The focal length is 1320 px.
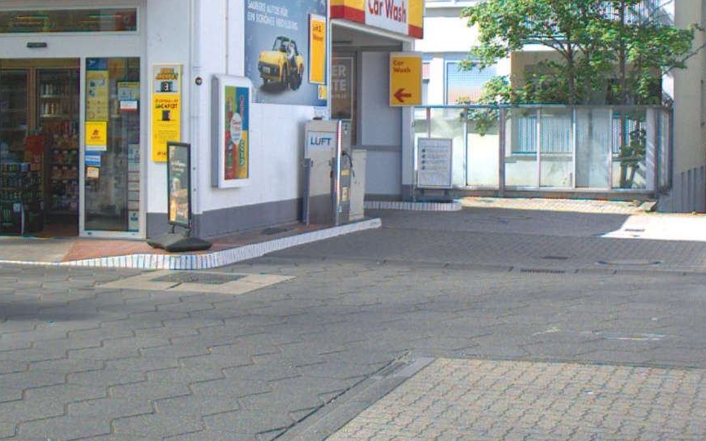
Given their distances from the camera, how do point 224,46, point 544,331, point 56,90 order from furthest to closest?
point 56,90
point 224,46
point 544,331

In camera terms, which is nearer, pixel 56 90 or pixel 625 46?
pixel 56 90

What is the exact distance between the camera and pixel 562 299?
1188cm

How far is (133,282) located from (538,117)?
1808 centimetres

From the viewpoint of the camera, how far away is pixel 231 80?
53.6ft

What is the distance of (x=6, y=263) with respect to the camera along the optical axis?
48.5ft

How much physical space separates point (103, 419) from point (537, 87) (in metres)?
24.0

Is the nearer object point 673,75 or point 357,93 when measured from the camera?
point 357,93

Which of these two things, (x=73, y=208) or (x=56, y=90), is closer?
(x=73, y=208)

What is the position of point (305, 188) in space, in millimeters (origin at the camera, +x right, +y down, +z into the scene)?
(-708, -451, 19483)

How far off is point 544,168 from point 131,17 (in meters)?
15.7

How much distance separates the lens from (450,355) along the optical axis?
9123 millimetres

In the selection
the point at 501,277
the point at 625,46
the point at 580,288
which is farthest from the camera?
the point at 625,46

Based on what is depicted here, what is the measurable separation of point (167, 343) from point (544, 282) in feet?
15.9

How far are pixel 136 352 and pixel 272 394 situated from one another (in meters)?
1.73

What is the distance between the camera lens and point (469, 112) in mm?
30242

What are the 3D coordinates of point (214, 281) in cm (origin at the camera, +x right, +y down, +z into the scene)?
(-136, 57, 1301)

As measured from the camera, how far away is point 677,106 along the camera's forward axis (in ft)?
106

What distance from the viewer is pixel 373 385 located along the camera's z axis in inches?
322

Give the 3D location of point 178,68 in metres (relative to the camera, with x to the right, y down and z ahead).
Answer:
(-2.06, -1.71, 15.58)

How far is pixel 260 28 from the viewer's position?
17693 millimetres

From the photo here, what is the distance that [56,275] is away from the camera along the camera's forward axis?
13677mm

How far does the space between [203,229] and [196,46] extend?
6.82ft
